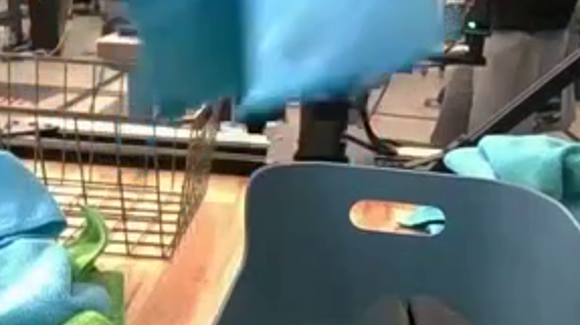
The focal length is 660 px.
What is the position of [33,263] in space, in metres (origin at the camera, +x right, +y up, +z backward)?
(-0.170, -0.068, -0.449)

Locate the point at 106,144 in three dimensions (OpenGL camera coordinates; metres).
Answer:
(-0.212, 0.020, -0.789)

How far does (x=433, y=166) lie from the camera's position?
76.9 cm

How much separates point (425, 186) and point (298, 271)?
10.0 centimetres

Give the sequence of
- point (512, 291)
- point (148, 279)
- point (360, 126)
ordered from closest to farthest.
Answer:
point (512, 291) → point (148, 279) → point (360, 126)

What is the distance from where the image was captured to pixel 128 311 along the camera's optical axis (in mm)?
474

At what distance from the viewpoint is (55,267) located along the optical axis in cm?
44.0

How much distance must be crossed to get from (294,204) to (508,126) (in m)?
0.420

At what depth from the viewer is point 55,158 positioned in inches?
31.16

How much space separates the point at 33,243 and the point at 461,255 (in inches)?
11.54

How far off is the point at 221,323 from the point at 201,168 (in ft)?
1.229

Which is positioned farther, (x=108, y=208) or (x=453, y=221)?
(x=108, y=208)

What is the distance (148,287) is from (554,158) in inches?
14.84

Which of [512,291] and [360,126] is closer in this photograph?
[512,291]

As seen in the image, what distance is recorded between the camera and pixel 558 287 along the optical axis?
346mm

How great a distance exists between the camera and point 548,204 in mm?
371

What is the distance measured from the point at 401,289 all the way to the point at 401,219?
0.181 ft

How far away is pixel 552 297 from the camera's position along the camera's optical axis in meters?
0.353

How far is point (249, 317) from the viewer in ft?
1.268

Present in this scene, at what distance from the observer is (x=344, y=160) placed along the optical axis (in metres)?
0.756

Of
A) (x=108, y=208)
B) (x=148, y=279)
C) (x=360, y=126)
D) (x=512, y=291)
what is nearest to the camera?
(x=512, y=291)

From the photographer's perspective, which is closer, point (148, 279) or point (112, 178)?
point (148, 279)

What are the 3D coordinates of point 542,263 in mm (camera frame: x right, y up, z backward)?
(148, -59, -368)
